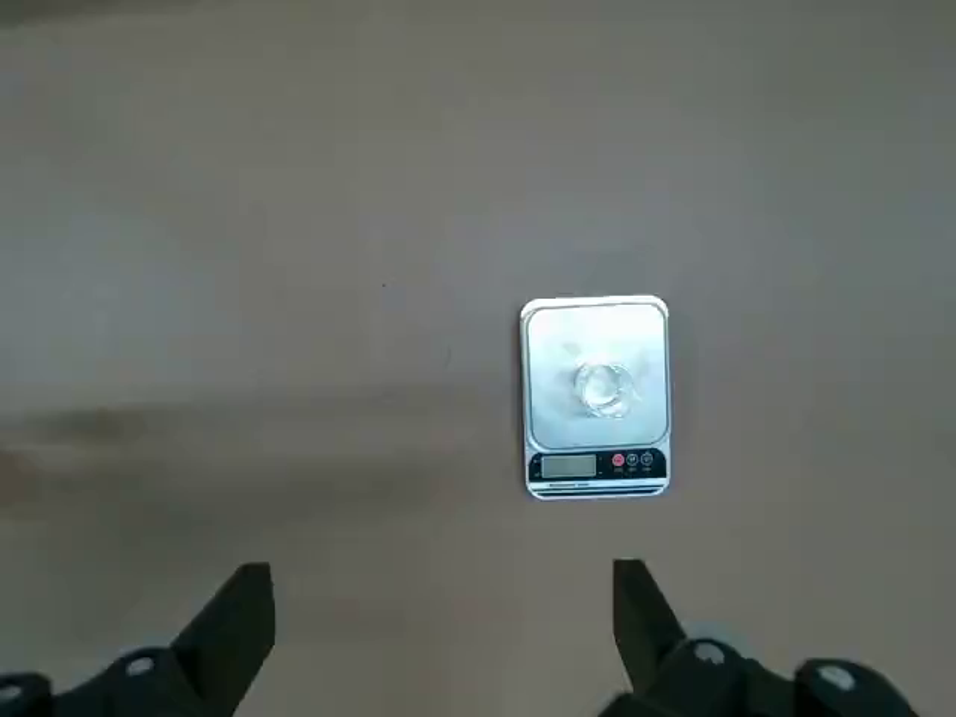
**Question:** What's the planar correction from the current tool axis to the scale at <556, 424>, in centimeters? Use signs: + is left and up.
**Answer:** (-8.3, -5.8)

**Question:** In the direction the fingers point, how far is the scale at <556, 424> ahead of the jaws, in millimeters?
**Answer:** 419

